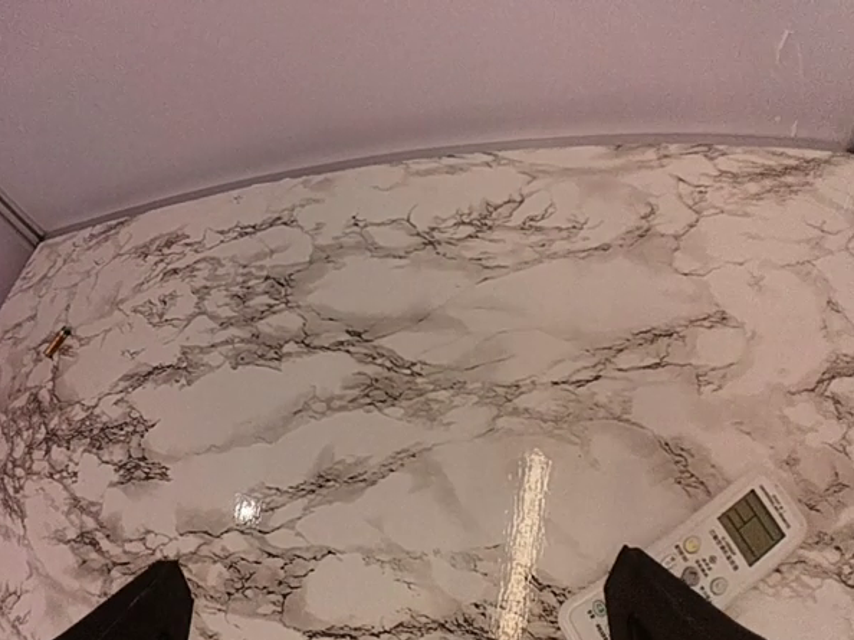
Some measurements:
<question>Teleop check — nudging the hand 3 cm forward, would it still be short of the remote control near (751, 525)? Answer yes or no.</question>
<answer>yes</answer>
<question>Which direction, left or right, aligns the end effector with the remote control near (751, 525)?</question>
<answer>right</answer>
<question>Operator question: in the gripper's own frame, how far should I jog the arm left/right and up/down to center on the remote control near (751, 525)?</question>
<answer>right: 17.3 cm, then down: 7.4 cm</answer>
